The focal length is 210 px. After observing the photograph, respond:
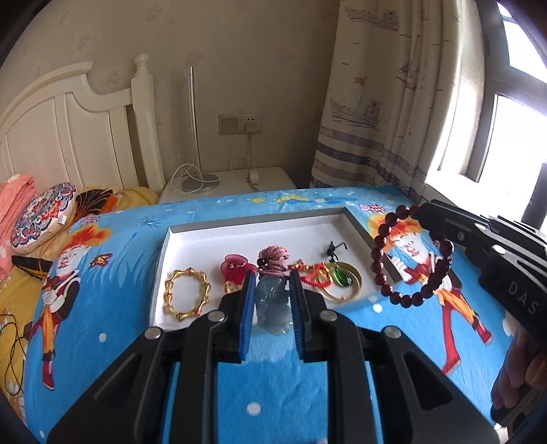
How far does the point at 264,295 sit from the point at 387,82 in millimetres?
680

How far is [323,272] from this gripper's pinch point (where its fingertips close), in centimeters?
15.1

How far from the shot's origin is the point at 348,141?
0.604 metres

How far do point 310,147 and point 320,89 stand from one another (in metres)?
0.281

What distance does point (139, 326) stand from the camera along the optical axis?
192mm

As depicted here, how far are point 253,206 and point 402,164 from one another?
404 millimetres

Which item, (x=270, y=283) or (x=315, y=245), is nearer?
(x=270, y=283)

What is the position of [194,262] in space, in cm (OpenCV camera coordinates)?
(-11.0, 5.2, 27.9)

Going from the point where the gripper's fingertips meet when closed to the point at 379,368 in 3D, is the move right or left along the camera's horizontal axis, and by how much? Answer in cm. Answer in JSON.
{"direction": "right", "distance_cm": 4.0}

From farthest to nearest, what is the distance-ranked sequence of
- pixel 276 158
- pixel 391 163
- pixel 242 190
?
pixel 276 158, pixel 242 190, pixel 391 163

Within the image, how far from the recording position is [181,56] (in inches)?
22.11

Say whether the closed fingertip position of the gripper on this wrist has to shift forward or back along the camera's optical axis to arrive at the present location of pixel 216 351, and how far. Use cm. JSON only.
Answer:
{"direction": "back", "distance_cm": 6.5}

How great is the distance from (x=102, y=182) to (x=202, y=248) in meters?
0.827

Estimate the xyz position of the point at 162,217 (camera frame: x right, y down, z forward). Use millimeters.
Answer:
(-202, -14, 351)

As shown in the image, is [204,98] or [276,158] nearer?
[204,98]

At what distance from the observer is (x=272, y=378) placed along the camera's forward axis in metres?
0.165

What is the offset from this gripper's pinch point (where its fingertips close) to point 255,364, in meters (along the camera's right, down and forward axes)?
(-0.017, 0.104, 0.046)

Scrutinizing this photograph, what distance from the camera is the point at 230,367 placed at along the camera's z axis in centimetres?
17.2

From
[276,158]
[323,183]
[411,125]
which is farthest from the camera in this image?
[276,158]

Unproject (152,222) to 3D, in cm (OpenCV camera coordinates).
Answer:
(-21.7, -0.5, 33.6)

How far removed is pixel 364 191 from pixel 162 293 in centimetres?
47.3

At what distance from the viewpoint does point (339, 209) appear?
351 millimetres

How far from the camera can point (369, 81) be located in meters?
0.491

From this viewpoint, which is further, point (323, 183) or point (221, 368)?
point (323, 183)

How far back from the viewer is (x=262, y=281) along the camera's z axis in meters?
0.122

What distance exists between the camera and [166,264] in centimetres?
25.7
